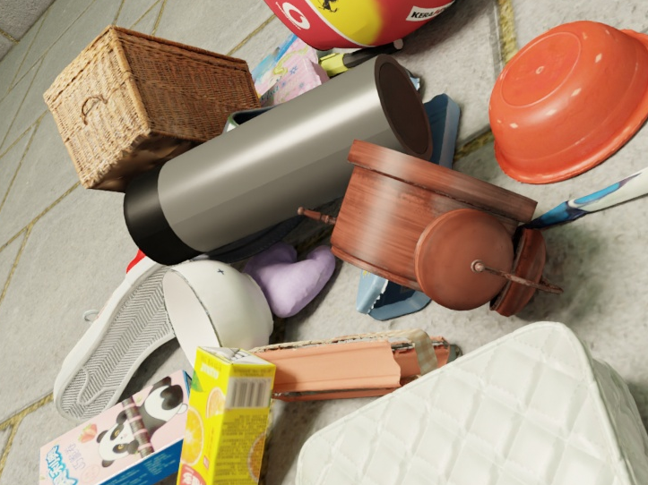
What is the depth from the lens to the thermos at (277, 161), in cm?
63.8
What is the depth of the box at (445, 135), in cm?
64.1
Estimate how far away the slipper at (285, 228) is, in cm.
73.7
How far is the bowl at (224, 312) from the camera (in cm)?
69.6
